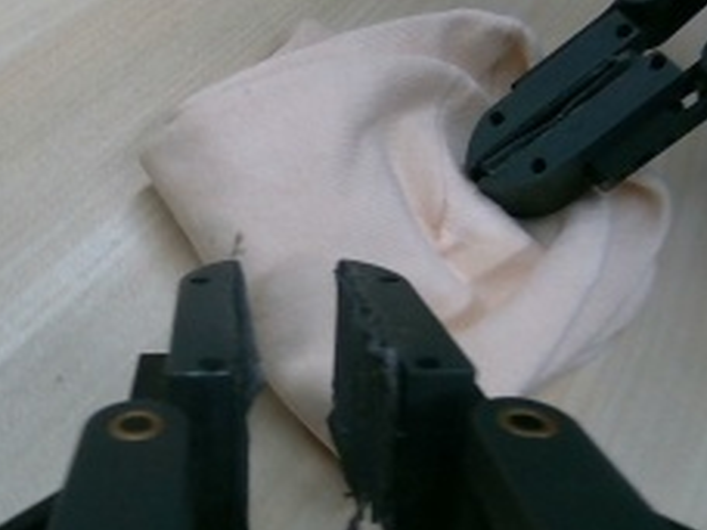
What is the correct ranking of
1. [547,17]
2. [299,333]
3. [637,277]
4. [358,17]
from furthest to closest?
[547,17] → [358,17] → [637,277] → [299,333]

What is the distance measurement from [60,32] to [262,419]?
102mm

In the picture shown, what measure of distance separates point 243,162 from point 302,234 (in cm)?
1.7

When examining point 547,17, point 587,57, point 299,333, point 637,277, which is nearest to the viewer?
point 299,333

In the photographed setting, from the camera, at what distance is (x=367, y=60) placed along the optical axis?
134mm

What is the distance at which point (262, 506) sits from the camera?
118mm

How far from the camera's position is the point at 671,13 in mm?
144

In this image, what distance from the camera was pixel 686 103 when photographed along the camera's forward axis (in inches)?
5.96

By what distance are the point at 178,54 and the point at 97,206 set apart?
0.049m

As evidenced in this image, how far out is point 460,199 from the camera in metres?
0.139

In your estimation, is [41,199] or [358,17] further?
[358,17]

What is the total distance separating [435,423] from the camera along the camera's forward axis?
0.222 ft

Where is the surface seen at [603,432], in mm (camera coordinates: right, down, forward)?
(52, 36, 153)

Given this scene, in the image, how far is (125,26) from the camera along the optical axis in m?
0.158

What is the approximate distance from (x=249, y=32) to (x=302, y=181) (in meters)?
0.071

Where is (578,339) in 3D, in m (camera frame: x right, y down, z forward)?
(0.045, 0.015, 0.148)

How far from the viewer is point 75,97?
0.469 feet

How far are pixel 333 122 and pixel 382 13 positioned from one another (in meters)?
0.082

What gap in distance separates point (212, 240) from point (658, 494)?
0.349 feet

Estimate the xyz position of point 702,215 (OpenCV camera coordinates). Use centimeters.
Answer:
(9.2, -1.3, 20.0)

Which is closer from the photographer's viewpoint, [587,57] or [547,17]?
[587,57]

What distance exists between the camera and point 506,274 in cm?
14.0

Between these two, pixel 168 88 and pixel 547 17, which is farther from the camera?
pixel 547 17
